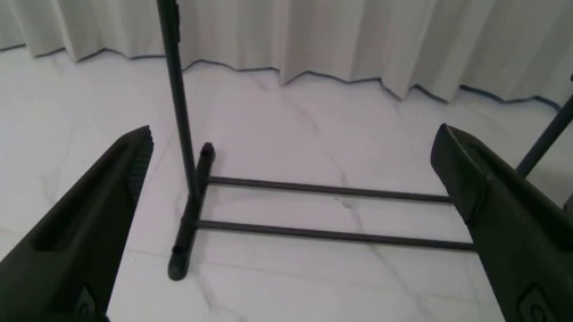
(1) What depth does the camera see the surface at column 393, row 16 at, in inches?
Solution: ~47.8 inches.
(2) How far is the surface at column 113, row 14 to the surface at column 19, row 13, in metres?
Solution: ~0.321 metres.
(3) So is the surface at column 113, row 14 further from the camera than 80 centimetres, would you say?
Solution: Yes.
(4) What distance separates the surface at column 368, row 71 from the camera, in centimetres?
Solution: ~135.0 centimetres.
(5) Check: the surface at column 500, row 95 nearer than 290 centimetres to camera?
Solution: Yes.
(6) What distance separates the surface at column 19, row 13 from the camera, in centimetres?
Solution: ~121.4 centimetres.
